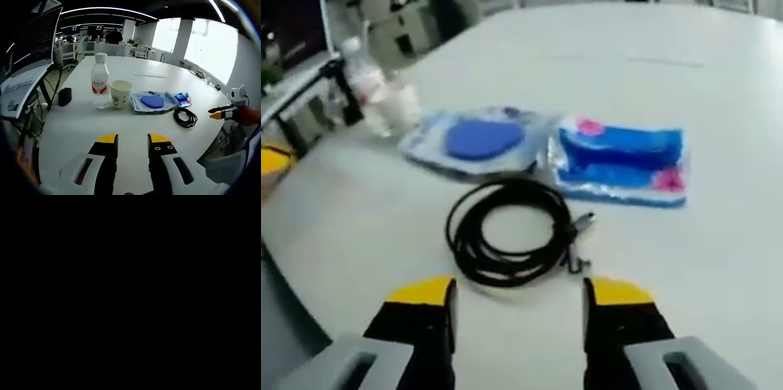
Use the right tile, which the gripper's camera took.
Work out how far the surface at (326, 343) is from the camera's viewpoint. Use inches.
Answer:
Approximately 7.1 in.
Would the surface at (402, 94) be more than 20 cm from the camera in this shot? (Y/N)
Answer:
Y.
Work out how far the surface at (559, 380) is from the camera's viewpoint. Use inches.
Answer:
Approximately 5.9 in.
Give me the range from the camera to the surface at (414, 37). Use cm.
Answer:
Approximately 350.0 cm.
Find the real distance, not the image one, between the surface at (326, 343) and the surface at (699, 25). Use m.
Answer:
Approximately 0.949 m.
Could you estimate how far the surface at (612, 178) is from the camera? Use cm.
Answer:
Approximately 24.6 cm.
